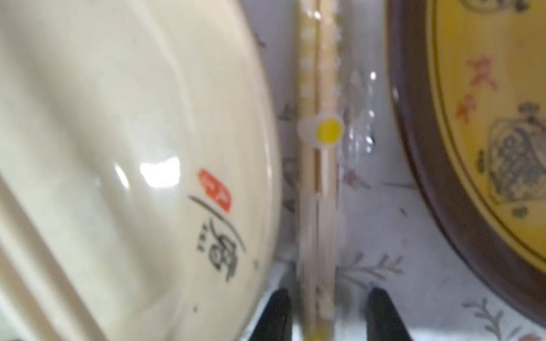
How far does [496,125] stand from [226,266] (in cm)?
6.8

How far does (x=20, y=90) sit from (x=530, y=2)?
0.368 ft

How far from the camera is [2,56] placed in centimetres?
8.1

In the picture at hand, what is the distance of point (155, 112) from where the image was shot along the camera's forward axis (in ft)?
0.26

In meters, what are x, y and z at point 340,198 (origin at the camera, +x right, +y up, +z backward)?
(0.018, -0.007, -0.087)

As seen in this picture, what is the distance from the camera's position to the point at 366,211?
0.287 feet

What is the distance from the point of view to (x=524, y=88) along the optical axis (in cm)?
6.3

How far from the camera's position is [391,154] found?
80 mm

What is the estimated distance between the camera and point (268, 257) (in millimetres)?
74

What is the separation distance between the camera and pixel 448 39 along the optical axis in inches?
2.30

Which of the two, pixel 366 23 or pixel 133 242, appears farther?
pixel 133 242

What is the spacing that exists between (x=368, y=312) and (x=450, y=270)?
0.03 meters

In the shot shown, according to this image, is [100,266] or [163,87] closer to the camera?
[163,87]

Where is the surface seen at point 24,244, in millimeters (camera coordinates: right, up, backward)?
(-47, -12, -76)

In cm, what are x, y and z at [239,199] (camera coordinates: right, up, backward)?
(-0.7, -0.5, -7.7)

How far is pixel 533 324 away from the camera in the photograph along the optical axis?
9.4 centimetres

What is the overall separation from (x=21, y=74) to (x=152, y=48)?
31 millimetres

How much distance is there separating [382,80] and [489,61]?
0.91 inches

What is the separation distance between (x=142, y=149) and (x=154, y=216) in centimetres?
1.7

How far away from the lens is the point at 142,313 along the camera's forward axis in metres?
0.10

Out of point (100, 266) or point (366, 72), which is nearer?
point (366, 72)
